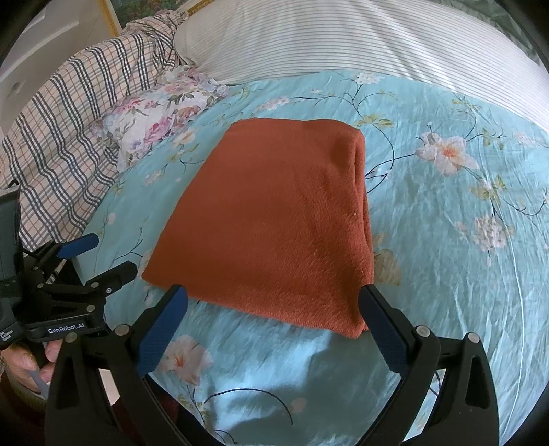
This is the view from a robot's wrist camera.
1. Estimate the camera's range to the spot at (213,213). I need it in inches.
8.7 inches
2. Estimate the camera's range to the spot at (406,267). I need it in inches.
6.1 inches
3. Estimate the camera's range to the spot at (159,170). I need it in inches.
16.5 inches
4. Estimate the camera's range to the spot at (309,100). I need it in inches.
15.3 inches
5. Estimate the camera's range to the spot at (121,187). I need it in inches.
17.4 inches
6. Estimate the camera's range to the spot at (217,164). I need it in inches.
10.9 inches
